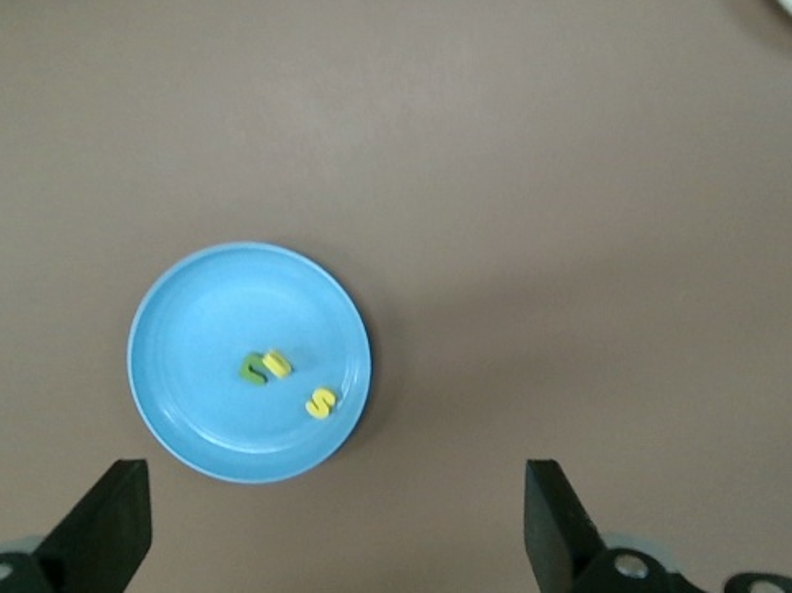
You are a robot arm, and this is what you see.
Q: Is the blue plate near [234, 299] left or right of the gripper, and by how much? No need to be exact.
A: My estimate is 4 inches left.
Q: How far forward must the end effector still travel before its fingertips come level with the blue plate? No need to be exact.
A: Around 14 inches to go.
